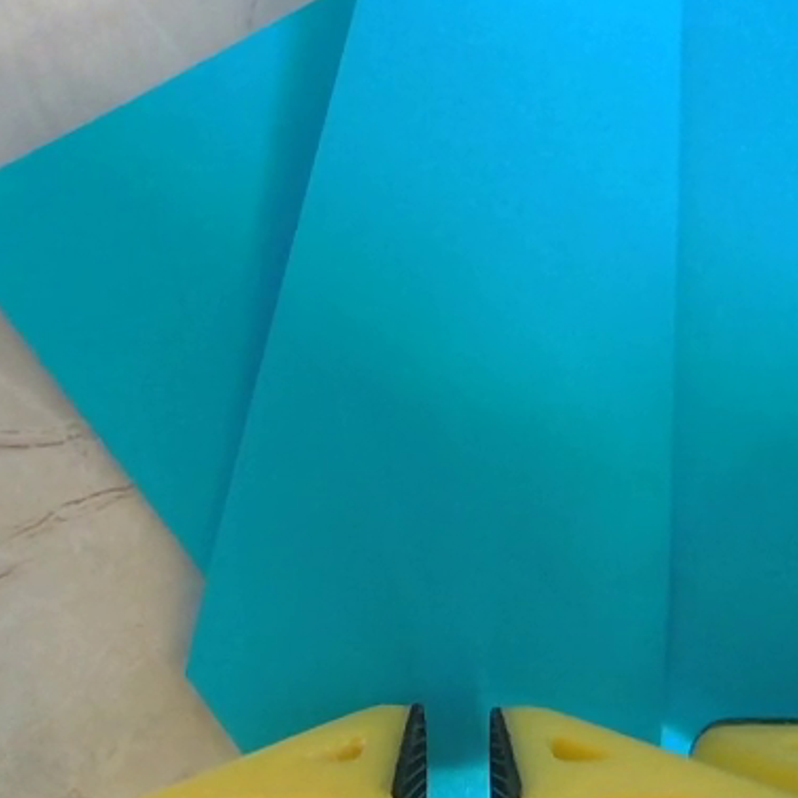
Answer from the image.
**Do you need to move left to be aligned with the paper plane at (632, 349)? Reply YES or NO.**
NO

**How far is the paper plane at (632, 349) in front of your fingers, counting only the gripper's forward direction?**
2 cm

**Vertical offset of the paper plane at (632, 349) w.r.t. gripper axis, tool frame.**
4 cm up

